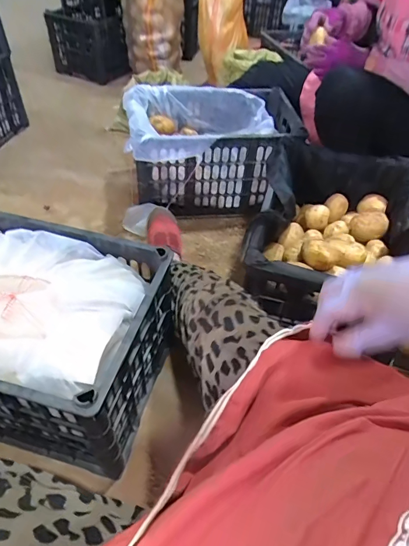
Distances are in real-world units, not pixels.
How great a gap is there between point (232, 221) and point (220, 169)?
0.166m

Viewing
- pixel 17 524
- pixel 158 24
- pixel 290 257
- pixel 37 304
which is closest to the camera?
pixel 17 524

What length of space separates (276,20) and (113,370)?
6.575 ft

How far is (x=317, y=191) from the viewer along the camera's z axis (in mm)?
1015

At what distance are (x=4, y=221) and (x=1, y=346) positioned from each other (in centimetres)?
28.3

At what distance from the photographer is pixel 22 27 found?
170.7cm

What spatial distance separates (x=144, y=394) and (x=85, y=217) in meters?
0.600

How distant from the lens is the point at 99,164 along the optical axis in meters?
1.421

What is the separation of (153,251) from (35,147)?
110.7 centimetres

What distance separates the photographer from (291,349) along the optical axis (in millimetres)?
464

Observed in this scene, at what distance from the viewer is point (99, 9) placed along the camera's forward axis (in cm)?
174.5

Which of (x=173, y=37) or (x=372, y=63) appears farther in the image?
(x=173, y=37)

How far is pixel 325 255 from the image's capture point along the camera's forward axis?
0.817 meters

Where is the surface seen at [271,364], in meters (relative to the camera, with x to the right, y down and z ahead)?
(0.079, 0.108, 0.461)

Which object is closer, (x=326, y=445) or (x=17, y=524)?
(x=326, y=445)

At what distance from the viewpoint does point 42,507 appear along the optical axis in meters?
0.410

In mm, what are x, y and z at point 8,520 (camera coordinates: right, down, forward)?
(-194, 244, 385)

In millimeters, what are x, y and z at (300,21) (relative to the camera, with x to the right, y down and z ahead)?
(399, -1039, 1609)

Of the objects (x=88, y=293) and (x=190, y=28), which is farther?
(x=190, y=28)

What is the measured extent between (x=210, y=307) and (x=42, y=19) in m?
1.744

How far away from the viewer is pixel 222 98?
3.973 ft

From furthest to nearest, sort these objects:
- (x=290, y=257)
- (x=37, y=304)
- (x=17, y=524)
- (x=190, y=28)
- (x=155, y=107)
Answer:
1. (x=190, y=28)
2. (x=155, y=107)
3. (x=290, y=257)
4. (x=37, y=304)
5. (x=17, y=524)

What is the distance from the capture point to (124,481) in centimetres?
69.8
